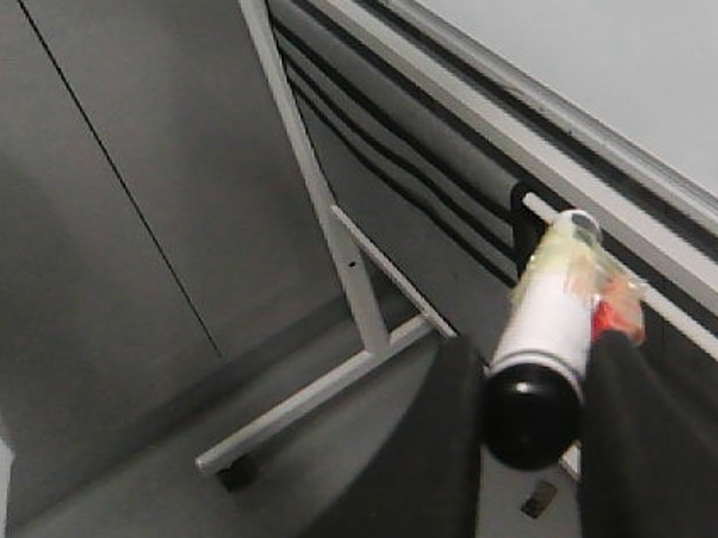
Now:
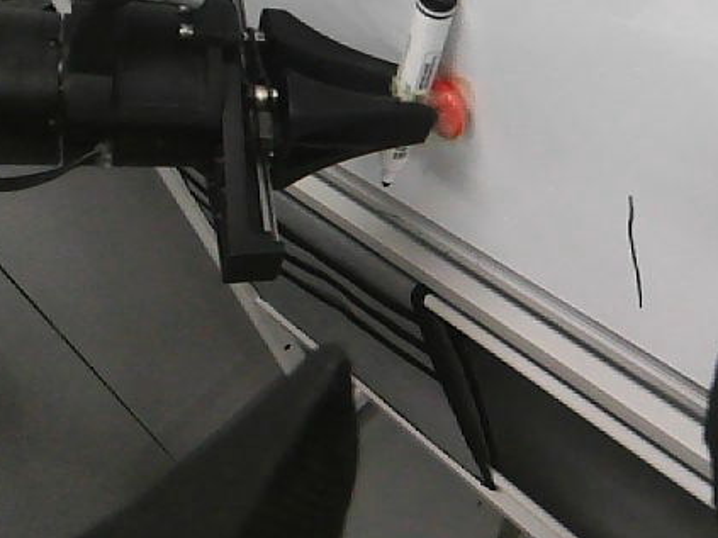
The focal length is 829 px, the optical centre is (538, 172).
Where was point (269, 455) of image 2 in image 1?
on the gripper
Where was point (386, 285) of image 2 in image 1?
[483, 180]
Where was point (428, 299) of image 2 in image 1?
[528, 198]
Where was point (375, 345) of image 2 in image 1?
[455, 252]
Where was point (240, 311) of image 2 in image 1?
[310, 222]
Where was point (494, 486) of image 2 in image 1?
hidden
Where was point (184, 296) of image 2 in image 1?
[260, 194]
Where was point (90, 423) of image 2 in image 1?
[151, 304]
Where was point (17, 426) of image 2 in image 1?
[81, 293]
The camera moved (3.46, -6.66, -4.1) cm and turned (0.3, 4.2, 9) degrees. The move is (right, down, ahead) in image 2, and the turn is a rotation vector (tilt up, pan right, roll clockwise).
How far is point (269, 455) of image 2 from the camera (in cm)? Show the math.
Same point in image 1: it moves with the camera, so can't triangulate
Depth ≈ 8.2 cm
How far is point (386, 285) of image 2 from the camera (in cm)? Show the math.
Same point in image 1: (483, 180)
Lens distortion: small
With the camera's turn undone = (483, 180) rotated by (-0.3, -4.2, -9) degrees = (424, 198)
Parallax in y = 198 - 285 = -87 px
Pixels from centre = 198 - 172 = 26 px
Depth = (focal length × move down - pixels from centre × move ahead) / parallax = (829 × (-6.66) - 26 × (-4.1)) / (-87) = (-5521.14 - (-106.6)) / (-87) = -5414.54 / (-87) = 62.2 cm
